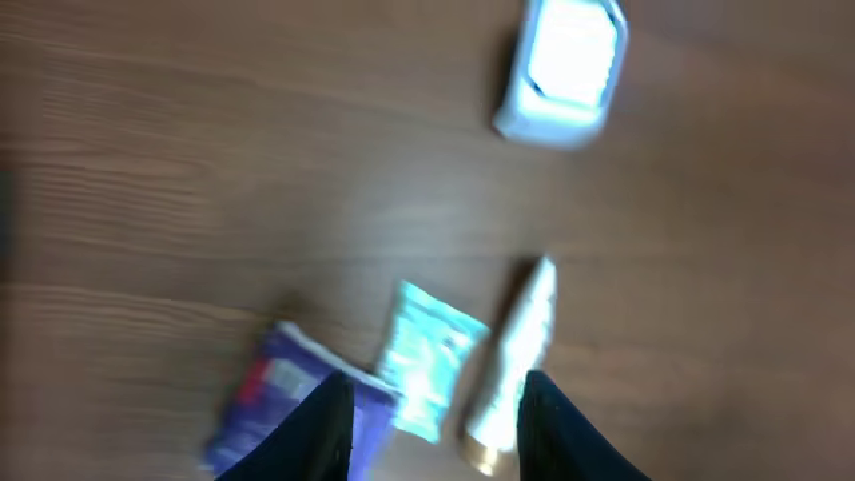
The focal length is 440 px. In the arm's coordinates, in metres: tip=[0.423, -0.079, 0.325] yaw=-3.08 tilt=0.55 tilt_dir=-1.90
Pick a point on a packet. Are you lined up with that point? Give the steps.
Packet: pixel (437, 334)
Spot straight below the gripper: (349, 294)
Gap right in the picture ≈ 0.080 m
Gap up in the picture ≈ -0.036 m
Picture right, in the arm's axes = (cos(yaw), sin(yaw)) = (cos(-3.08), sin(-3.08)) = (-0.998, -0.062)
Picture up, in the arm's axes = (-sin(yaw), cos(yaw)) = (0.062, -0.998)
Move = gap right × picture right + gap up × picture up = 0.080 × (-0.998, -0.062) + (-0.036) × (0.062, -0.998) = (-0.082, 0.031) m
New position = tip + move = (0.423, -0.079) + (-0.082, 0.031) = (0.341, -0.048) m
Distance to move = √((-0.082)² + 0.031²) = 0.088 m
Lined up (within 0.02 m)? 0.088 ≥ 0.02, so no
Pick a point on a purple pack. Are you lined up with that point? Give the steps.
Purple pack: pixel (295, 362)
Spot straight below the gripper: (349, 294)
Gap right in the picture ≈ -0.045 m
Gap up in the picture ≈ -0.051 m
Picture right, in the arm's axes = (cos(yaw), sin(yaw)) = (cos(-3.08), sin(-3.08)) = (-0.998, -0.062)
Picture up, in the arm's axes = (-sin(yaw), cos(yaw)) = (0.062, -0.998)
Move = gap right × picture right + gap up × picture up = -0.045 × (-0.998, -0.062) + (-0.051) × (0.062, -0.998) = (0.042, 0.054) m
New position = tip + move = (0.423, -0.079) + (0.042, 0.054) = (0.465, -0.025) m
Distance to move = √(0.042² + 0.054²) = 0.068 m
Lined up (within 0.02 m)? 0.068 ≥ 0.02, so no
